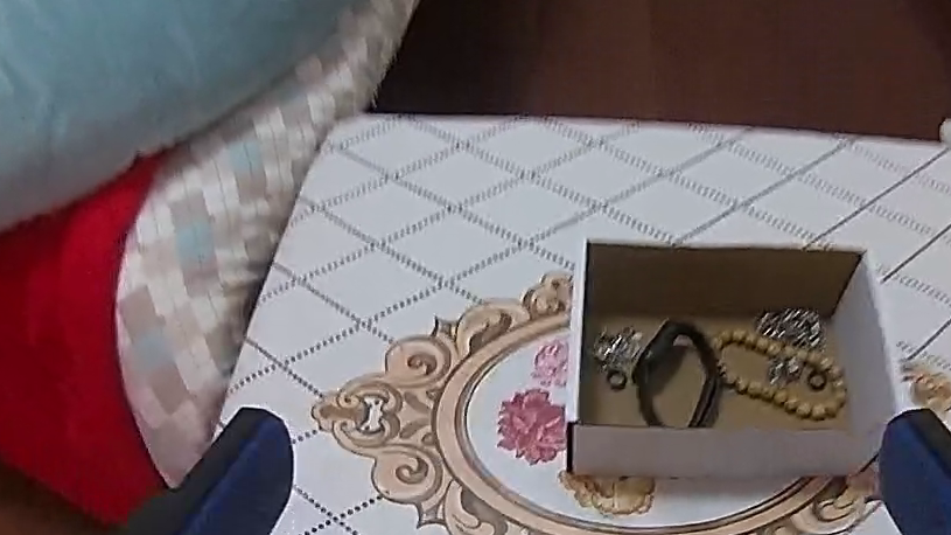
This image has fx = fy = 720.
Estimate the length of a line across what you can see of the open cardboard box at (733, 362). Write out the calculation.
True span ≈ 13.7 cm
Endpoints: (733, 245), (733, 481)
Apparent span = 481 - 245 = 236 px
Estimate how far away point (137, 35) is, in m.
0.439
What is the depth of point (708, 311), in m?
0.450
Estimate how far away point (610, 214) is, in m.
0.517
